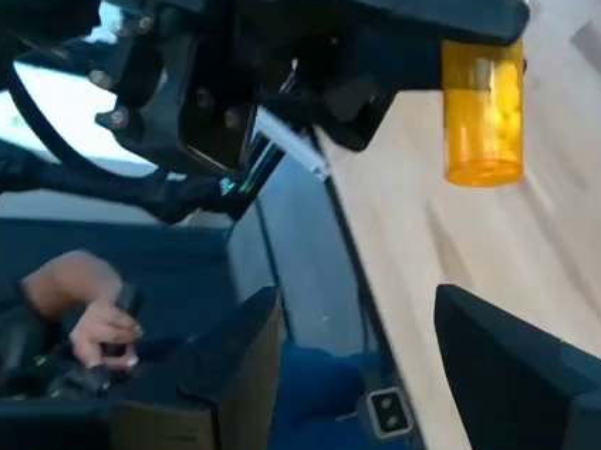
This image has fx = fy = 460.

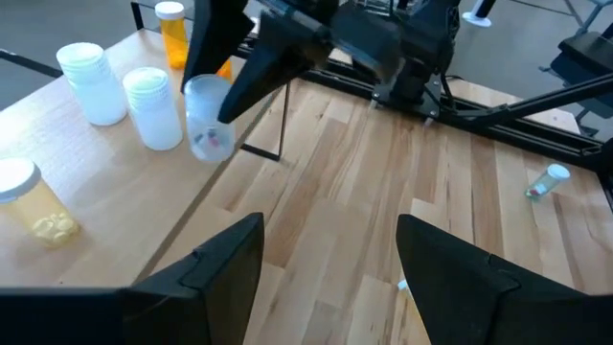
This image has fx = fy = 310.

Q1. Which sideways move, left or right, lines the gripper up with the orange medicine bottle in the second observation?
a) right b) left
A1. b

